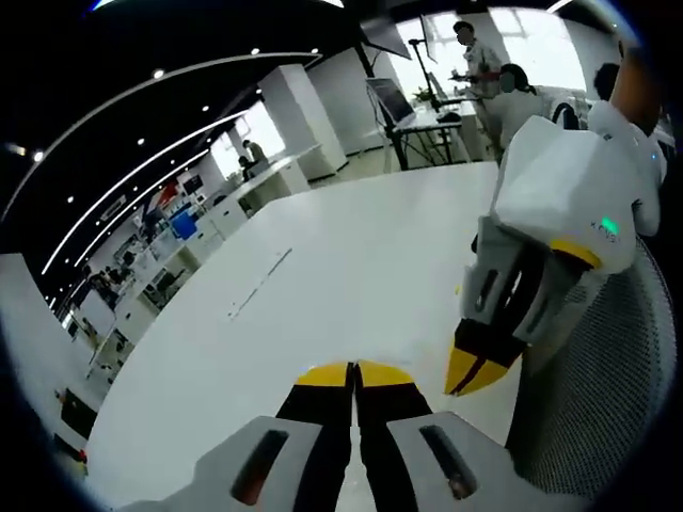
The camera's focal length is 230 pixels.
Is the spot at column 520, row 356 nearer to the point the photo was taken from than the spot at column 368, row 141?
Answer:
Yep.
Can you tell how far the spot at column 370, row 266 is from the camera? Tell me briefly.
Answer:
0.452 meters or so.
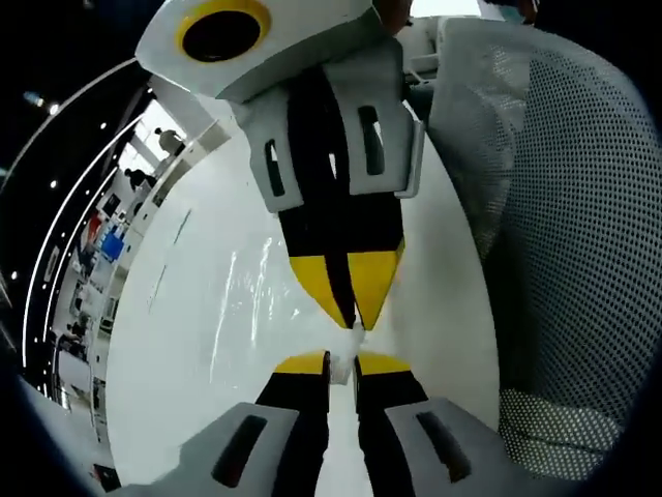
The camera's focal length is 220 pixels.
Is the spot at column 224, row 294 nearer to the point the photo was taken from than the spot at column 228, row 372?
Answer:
Nope.
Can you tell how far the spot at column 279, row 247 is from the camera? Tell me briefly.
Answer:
0.245 meters or so.
